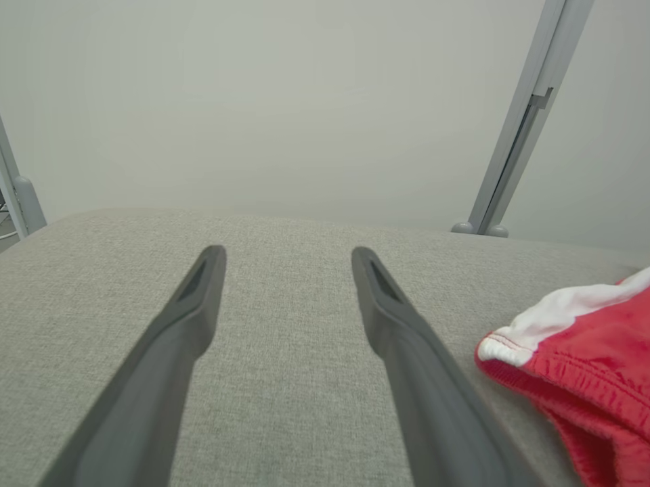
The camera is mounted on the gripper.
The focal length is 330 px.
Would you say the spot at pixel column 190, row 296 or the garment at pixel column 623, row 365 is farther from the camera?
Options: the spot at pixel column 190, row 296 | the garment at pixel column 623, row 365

the garment at pixel column 623, row 365

